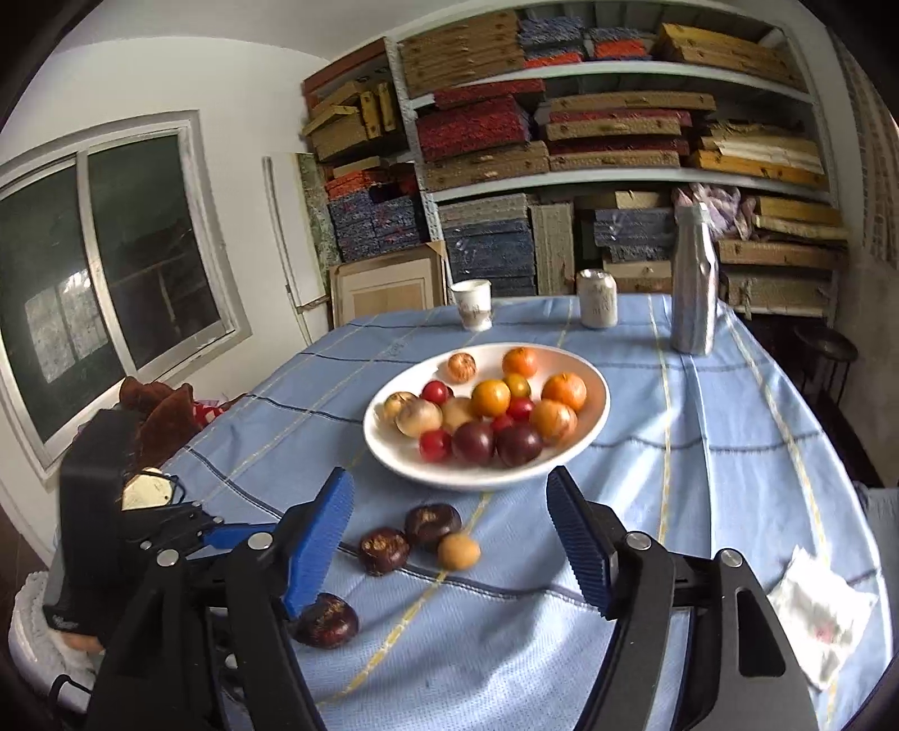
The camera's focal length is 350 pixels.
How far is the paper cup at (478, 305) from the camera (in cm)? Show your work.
True size ≈ 6.2 cm
Edge pixels: (457, 306), (491, 305)
Size in the image = √((491 - 457)² + (306 - 305)²) = 34 px
Distance = focal length · true size / size in the image = 350 · 6.2 / 34 = 63.8 cm
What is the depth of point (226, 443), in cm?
43.7
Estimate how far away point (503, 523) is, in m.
0.254
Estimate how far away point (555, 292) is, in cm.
141.7
